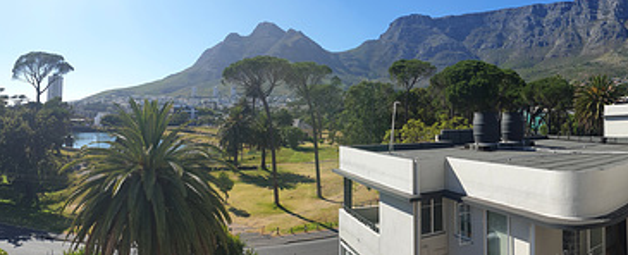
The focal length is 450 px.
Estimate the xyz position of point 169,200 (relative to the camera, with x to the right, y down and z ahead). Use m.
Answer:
(-5.66, 2.84, 16.77)

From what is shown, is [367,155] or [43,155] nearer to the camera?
[367,155]

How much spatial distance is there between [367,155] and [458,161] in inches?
136

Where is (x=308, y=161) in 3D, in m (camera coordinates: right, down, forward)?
(-1.21, 5.40, 72.23)

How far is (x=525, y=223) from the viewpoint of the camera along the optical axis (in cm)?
1135

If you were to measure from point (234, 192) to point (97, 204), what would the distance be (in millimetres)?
36162

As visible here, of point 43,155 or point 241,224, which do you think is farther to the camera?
point 43,155

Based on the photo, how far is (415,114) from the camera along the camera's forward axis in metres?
65.7

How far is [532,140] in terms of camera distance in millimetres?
22797

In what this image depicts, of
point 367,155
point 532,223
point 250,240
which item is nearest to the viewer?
point 532,223

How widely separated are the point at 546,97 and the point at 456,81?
35.5 ft

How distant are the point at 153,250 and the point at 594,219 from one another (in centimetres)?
1363

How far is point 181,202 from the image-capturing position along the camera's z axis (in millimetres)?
16379

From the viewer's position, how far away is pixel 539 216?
35.3 ft

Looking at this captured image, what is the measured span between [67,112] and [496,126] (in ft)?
181

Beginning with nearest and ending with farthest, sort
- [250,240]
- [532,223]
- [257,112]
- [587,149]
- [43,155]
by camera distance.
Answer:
[532,223], [587,149], [250,240], [43,155], [257,112]

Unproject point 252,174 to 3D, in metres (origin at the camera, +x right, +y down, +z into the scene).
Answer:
(-8.73, 6.48, 60.59)

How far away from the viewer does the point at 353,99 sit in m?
64.4

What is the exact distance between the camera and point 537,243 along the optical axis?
439 inches

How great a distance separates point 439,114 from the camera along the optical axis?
6112cm

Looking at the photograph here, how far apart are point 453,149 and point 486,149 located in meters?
1.88

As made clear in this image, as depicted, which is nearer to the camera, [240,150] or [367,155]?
[367,155]

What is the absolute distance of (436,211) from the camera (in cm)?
1353
